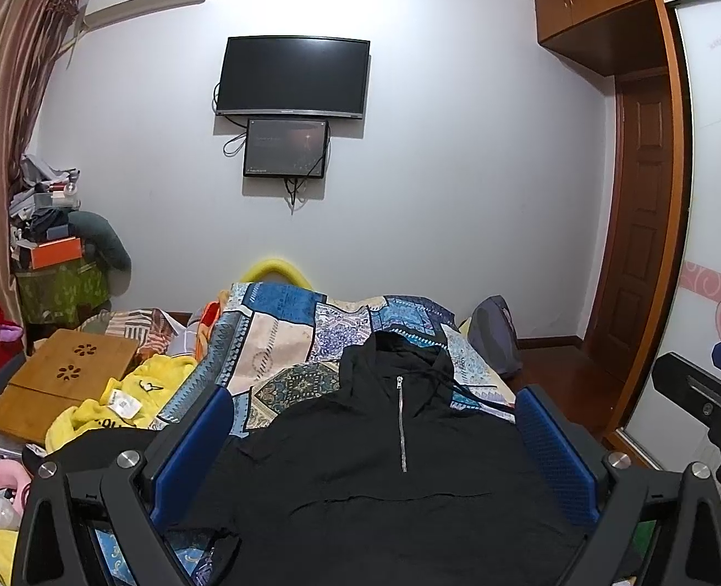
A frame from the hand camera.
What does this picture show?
A black half-zip top is laid out on a patchwork-covered surface in a cluttered room, with the gripper's dark and blue jaws on either side.
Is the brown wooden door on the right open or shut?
It looks shut.
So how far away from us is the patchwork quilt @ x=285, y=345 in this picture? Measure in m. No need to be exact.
0.8 metres
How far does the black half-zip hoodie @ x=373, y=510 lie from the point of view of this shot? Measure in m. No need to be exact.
0.3 metres
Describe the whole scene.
A black top with a short front zipper lies spread over a colourful patchwork cover, between two black gripper arms with blue pads. To the left are a yellow cloth item, a brown box-like object with flower-shaped cutouts and a pile of belongings. Two dark screens hang on the pale wall behind, and there is a brown wooden door on the right.
